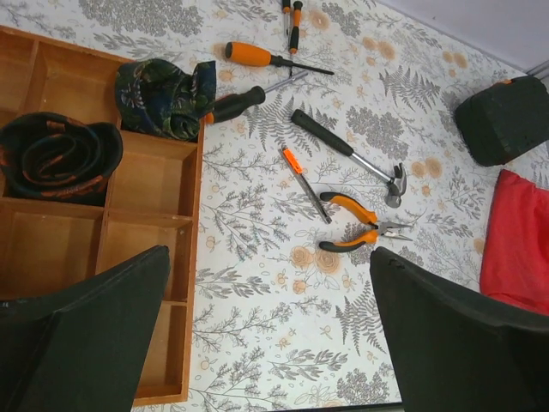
Prompt: Pushing it away from the image centre, which direction does the wooden tray at pixel column 56, row 245 go: right or left?
Response: left

Prompt: If x were measured rightward from the left edge, which of the wooden tray at pixel column 56, row 245 and the image centre would have the higher x, the object or the centre?
Response: the centre

